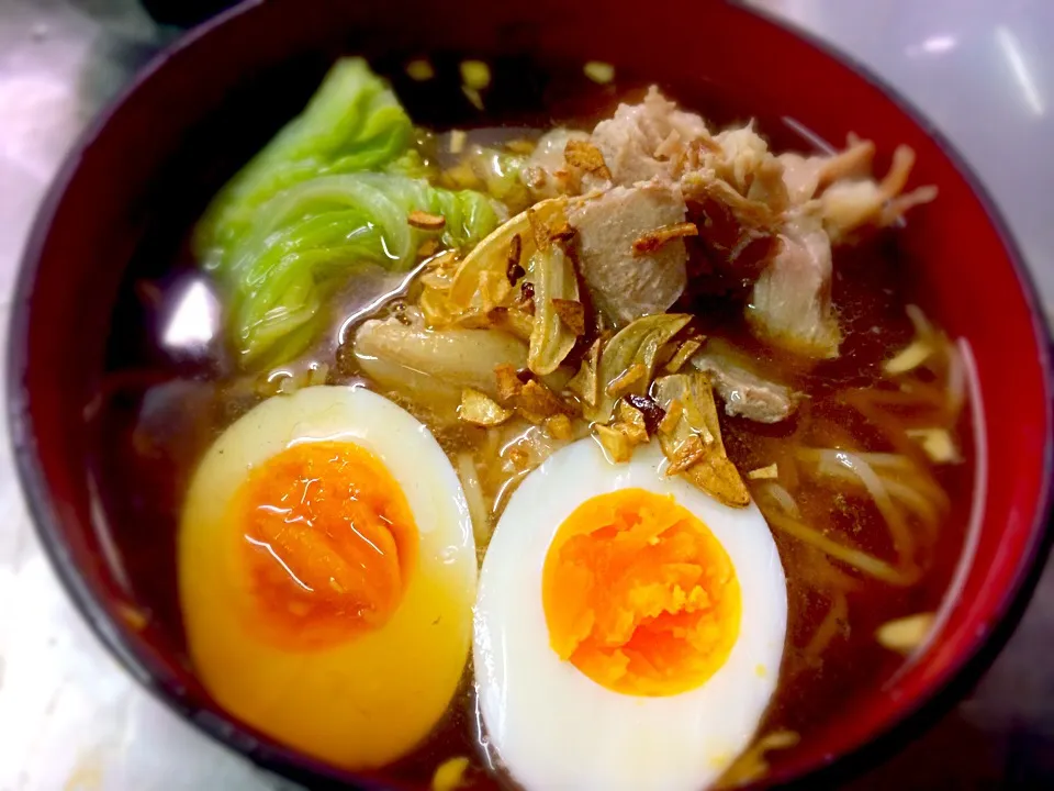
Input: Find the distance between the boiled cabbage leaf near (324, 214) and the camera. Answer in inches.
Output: 7.8 inches
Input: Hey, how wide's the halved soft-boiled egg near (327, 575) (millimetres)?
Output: 42 millimetres
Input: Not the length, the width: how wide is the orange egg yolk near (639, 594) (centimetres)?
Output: 3.0 centimetres
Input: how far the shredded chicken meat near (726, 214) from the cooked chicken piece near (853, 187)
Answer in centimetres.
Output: 2.6 centimetres
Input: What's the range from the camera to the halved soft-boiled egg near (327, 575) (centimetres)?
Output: 17.3 centimetres
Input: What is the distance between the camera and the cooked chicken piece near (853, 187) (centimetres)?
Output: 19.9 centimetres
